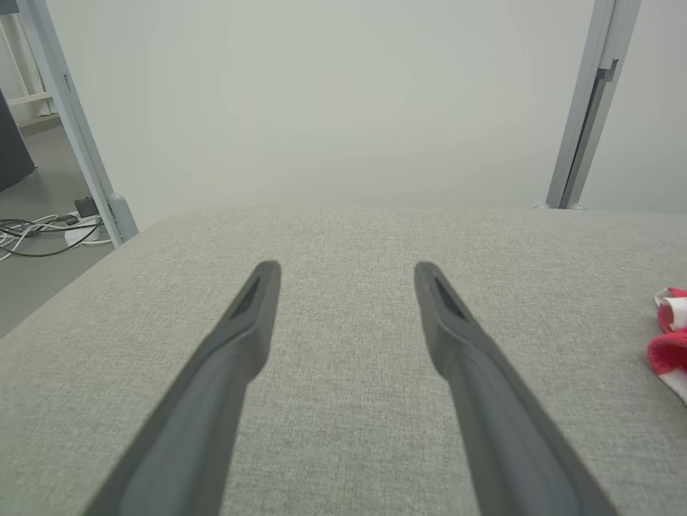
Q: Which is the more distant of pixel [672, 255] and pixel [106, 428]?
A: That's pixel [672, 255].
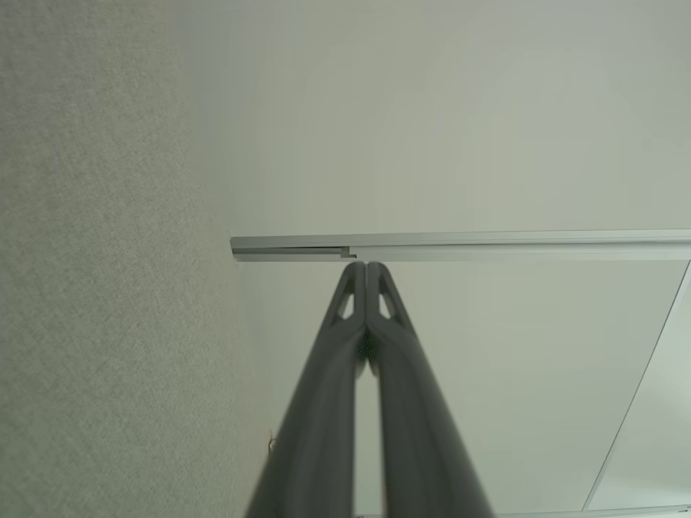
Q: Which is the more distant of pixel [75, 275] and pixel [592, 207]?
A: That's pixel [592, 207].
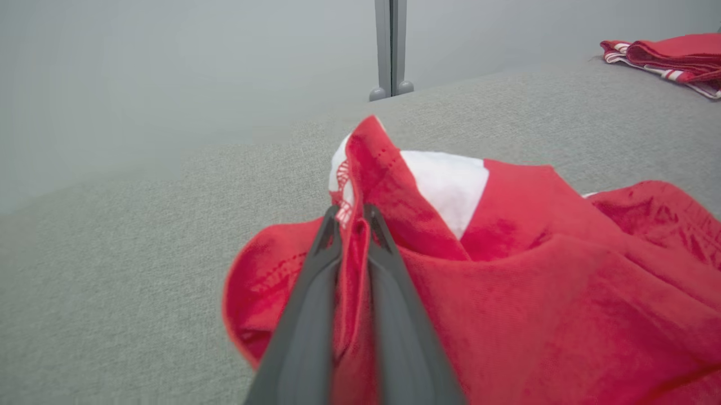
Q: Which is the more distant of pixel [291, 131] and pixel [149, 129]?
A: That's pixel [149, 129].
